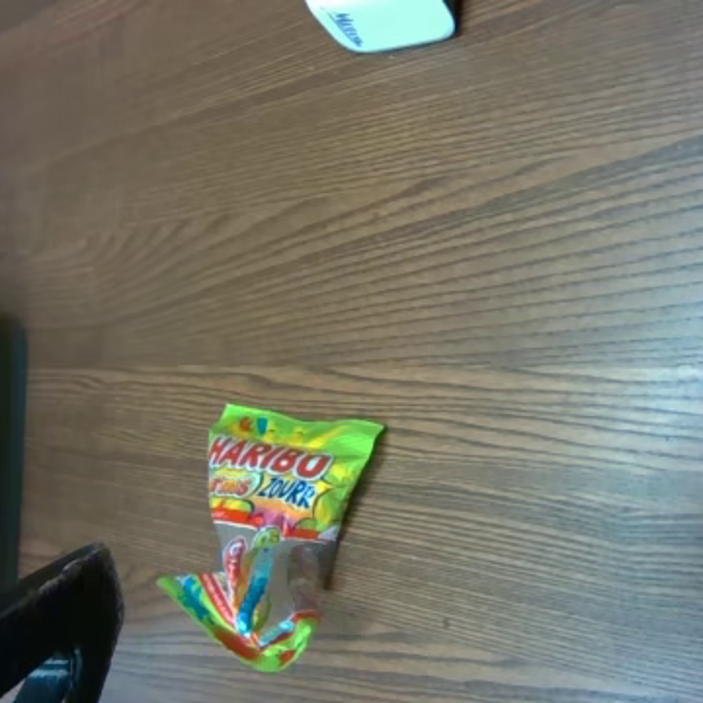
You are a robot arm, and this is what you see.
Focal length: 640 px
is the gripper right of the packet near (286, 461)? yes
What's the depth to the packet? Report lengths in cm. 40.1
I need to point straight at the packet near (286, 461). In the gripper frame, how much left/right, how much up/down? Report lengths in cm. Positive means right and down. [-8.8, 16.1]
